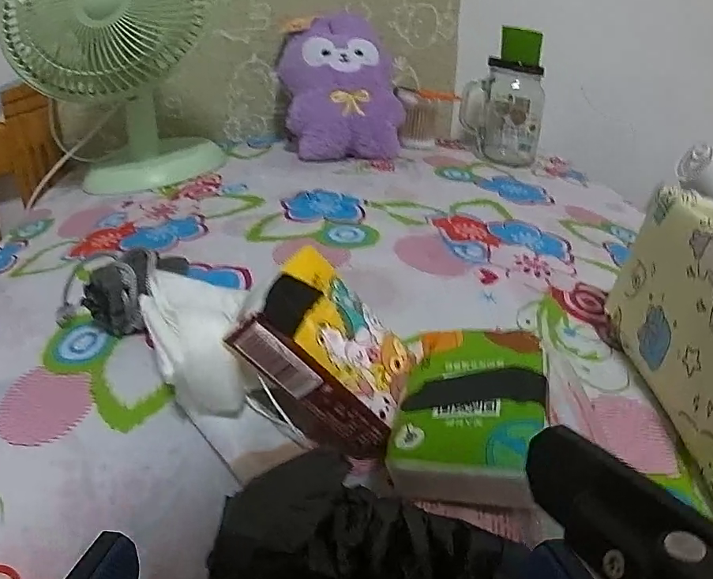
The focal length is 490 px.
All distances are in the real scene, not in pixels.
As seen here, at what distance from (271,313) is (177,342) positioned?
39 mm

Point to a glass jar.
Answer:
[511, 102]

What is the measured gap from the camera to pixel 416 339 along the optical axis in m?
0.258

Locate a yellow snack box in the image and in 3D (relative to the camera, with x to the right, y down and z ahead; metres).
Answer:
[325,354], at (-0.011, 0.023, 0.171)

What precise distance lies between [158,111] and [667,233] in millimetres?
621

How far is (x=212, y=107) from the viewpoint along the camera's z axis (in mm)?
626

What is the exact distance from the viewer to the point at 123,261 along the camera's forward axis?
0.840ft

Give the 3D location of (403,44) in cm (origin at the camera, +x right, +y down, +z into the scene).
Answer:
(6.9, -35.7, 63.6)

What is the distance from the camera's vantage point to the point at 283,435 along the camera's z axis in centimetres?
17.8

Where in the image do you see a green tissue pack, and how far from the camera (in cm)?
(471,413), 15.6 cm

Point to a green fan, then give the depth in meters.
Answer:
[112,23], 0.352 meters

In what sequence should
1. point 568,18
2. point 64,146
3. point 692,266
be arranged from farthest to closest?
1. point 568,18
2. point 64,146
3. point 692,266

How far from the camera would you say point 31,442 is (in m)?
0.181

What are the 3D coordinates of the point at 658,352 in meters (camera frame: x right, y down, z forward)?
(0.159, 0.024, 0.221)

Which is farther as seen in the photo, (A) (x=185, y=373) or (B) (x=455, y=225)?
(B) (x=455, y=225)

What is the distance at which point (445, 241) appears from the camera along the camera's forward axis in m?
0.369

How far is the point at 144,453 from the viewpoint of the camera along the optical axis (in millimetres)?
181

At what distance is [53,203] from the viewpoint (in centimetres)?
46.8

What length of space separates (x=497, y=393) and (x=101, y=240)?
1.133 feet

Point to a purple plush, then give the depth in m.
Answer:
[341,86], 0.534 m

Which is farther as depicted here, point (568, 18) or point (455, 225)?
point (568, 18)

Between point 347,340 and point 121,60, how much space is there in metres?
0.379

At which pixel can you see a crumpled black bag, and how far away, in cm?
(388, 575), 10.8 cm
